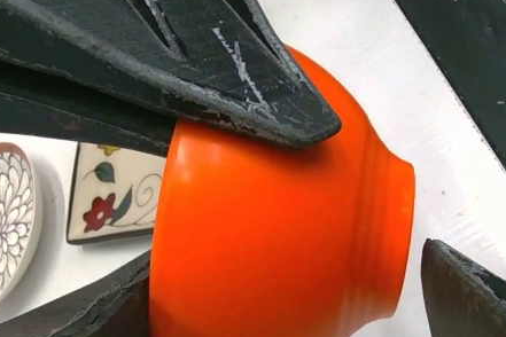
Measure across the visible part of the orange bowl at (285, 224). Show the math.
Physical size ≈ 7.1 cm
Edge pixels: (150, 307), (389, 152)
Apparent size = √((389 − 150)² + (307 − 152)²) = 285 px
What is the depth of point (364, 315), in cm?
13.7
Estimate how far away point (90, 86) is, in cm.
9.9
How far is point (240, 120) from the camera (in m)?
0.103
